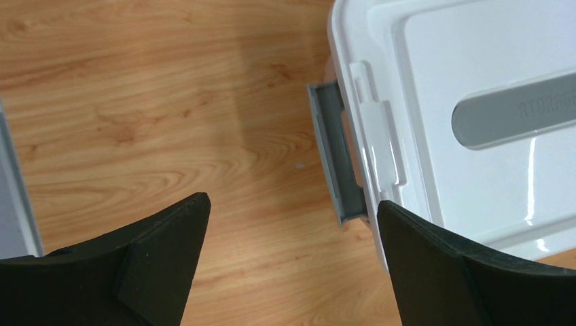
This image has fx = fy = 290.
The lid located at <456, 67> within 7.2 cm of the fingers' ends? No.
